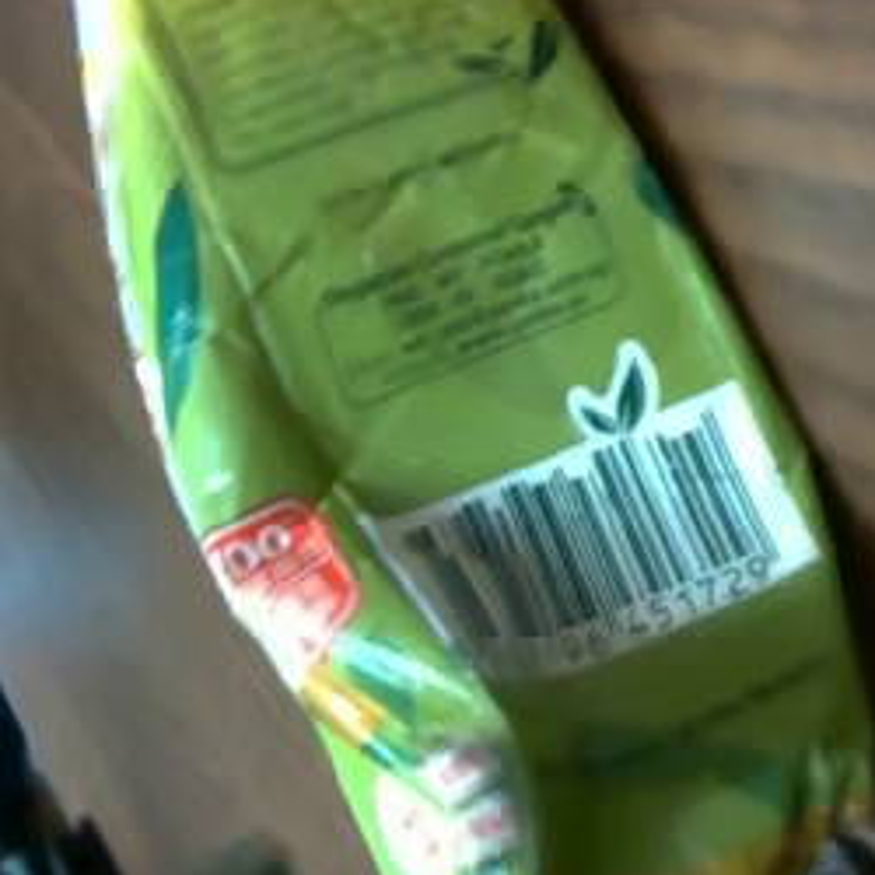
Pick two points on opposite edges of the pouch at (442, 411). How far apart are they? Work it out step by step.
Actual size ~ 5.2 cm
Edge pixels: (197, 537), (711, 273)
Size in pixels = sqrt((711 - 197)**2 + (537 - 273)**2) = 578 px
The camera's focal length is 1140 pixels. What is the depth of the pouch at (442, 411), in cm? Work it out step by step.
Depth = focal length * actual size / size in pixels = 1140 * 5.2 / 578 = 10.3 cm
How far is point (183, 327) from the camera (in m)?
0.099
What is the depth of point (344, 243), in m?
0.101
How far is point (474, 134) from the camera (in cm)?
10.4
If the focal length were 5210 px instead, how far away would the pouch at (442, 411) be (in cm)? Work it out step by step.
Depth = focal length * actual size / size in pixels = 5210 * 5.2 / 578 = 46.9 cm
